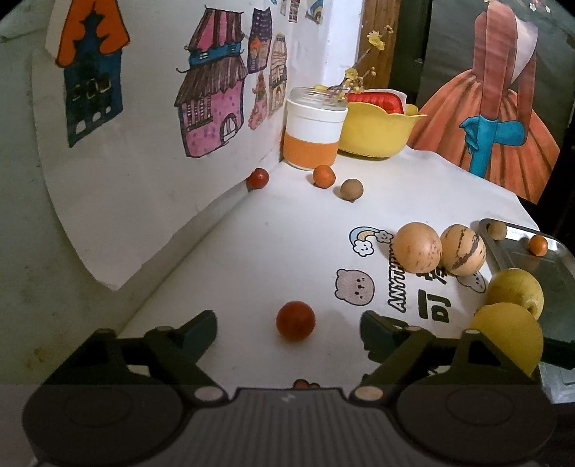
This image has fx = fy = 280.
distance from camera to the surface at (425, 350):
7.8 centimetres.
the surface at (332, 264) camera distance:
22.6 centimetres.
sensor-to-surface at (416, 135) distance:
75.0 centimetres.
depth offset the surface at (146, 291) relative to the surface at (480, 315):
2.7 centimetres.
